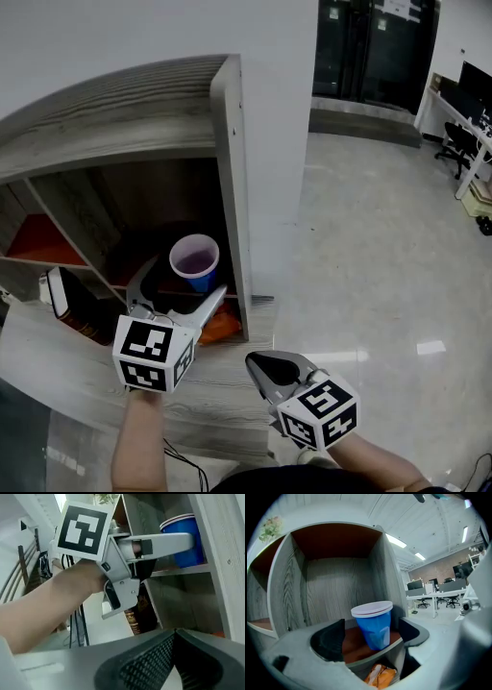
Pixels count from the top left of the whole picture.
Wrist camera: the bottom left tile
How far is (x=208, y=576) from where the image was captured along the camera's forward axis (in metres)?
0.289

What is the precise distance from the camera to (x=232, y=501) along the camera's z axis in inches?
5.02

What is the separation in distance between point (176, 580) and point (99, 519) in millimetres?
336

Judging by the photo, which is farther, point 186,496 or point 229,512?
point 186,496

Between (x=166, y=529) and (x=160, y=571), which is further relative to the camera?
(x=160, y=571)

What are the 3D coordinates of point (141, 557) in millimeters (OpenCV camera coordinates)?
(24, -50, 179)

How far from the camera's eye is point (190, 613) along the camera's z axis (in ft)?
1.387

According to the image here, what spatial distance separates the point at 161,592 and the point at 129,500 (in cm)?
31.4

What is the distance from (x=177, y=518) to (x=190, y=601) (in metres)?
0.333

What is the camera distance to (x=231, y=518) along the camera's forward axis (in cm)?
12.8

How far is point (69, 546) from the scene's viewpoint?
15.8 cm

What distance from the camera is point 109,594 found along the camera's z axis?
20.7 cm

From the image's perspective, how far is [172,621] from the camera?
408 millimetres

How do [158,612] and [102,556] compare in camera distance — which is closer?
[102,556]

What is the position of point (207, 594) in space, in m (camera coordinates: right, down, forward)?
(0.245, 0.017, 0.320)

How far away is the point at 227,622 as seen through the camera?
139 millimetres

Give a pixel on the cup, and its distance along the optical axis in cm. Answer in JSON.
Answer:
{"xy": [189, 557], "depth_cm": 17.9}

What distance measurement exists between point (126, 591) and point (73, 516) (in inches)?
4.88
